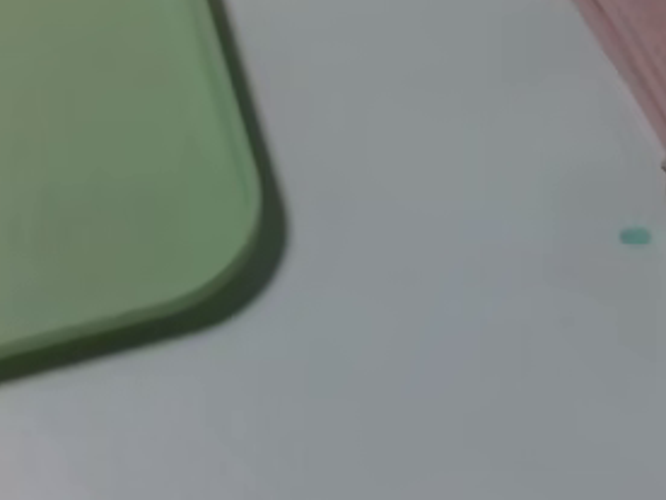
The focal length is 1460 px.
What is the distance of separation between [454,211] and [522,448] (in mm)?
74

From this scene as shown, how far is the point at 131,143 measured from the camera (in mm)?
429

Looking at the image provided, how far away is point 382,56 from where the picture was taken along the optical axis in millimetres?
446

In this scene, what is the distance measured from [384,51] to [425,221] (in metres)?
0.062

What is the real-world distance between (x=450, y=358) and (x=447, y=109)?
0.083m

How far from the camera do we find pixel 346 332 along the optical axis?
1.312 ft

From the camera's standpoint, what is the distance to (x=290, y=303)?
1.329ft

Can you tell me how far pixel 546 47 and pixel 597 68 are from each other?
1.7 cm

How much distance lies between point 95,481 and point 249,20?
0.153 m

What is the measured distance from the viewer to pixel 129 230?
41.5cm

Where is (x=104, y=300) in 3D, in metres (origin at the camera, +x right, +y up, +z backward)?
(-0.061, -0.014, -0.405)

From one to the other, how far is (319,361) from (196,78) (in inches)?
3.91

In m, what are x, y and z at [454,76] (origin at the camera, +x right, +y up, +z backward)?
(0.037, 0.053, -0.442)

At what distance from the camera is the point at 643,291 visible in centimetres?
40.1

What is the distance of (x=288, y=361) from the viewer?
396 millimetres

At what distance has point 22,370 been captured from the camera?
399 millimetres

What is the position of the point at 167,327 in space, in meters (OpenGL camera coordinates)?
(-0.044, -0.021, -0.403)

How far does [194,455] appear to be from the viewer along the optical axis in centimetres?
38.4
